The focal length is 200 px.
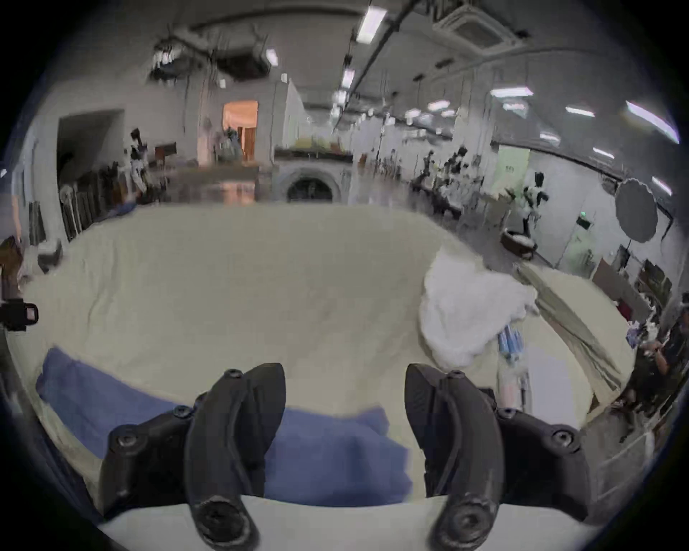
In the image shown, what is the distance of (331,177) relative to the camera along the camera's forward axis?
1383 millimetres

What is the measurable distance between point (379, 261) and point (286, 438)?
0.452 meters

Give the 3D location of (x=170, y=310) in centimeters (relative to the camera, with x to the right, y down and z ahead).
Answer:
(-33.9, 6.9, 29.9)

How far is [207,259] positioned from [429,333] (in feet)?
1.738

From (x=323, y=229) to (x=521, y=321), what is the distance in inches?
25.70

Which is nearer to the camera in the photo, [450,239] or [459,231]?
[450,239]

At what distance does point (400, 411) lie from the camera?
22.4cm

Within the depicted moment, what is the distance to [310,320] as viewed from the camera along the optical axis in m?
0.345

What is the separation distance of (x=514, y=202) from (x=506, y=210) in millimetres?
761

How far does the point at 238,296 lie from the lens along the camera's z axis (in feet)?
1.200

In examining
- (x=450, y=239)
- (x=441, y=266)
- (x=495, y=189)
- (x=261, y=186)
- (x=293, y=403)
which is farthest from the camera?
(x=495, y=189)

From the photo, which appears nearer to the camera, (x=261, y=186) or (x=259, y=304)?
(x=259, y=304)

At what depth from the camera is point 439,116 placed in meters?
5.573

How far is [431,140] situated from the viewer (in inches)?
238.07

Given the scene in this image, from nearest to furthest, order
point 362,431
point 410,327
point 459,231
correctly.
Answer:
1. point 362,431
2. point 410,327
3. point 459,231

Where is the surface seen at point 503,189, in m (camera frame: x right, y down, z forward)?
(3.670, -1.976, 3.496)

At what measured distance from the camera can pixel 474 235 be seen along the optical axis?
320.3 centimetres

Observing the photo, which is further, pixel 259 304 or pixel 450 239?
pixel 450 239

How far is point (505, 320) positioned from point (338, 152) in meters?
1.416

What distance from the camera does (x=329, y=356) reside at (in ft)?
0.950

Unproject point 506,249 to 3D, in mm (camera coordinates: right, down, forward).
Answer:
(2926, -472, 2915)

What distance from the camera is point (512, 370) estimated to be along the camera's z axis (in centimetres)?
24.2

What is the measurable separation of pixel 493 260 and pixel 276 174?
9.464ft
